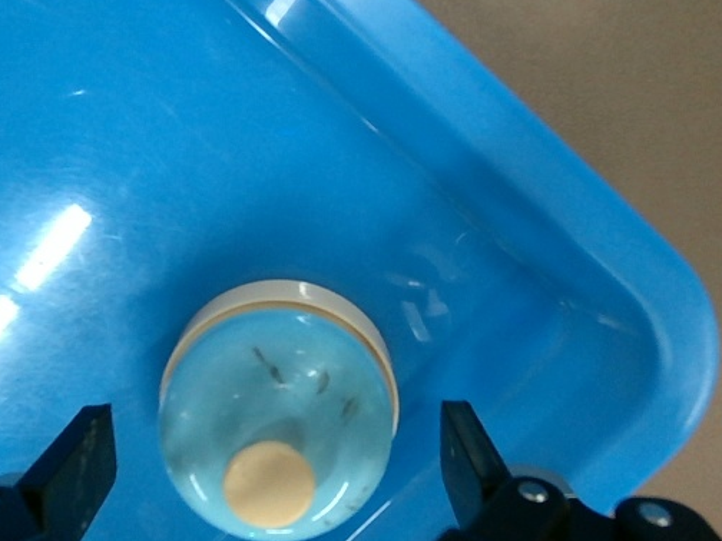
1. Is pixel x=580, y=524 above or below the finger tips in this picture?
Below.
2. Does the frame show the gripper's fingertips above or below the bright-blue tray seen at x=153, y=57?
Below.
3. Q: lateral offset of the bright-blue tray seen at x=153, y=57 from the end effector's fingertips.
Left: 3.0 cm.
